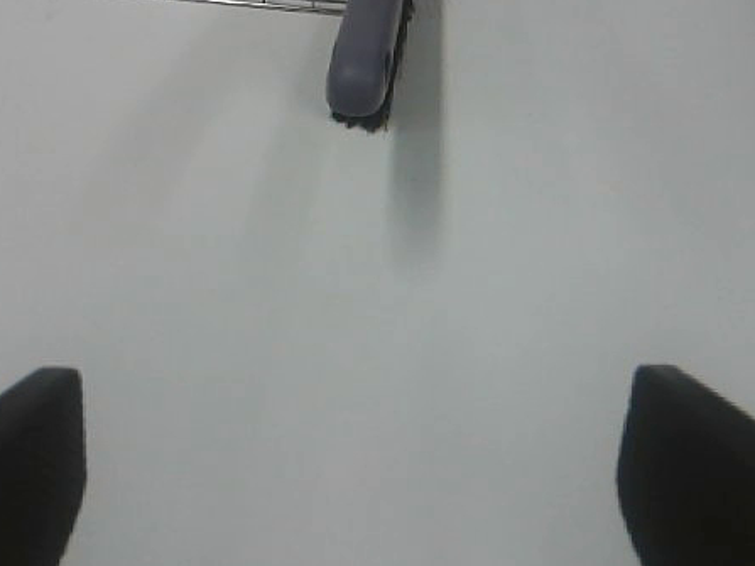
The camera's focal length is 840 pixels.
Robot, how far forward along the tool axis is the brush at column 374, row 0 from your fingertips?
Close to 15.7 inches.

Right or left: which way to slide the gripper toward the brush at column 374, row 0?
I'm going with right.

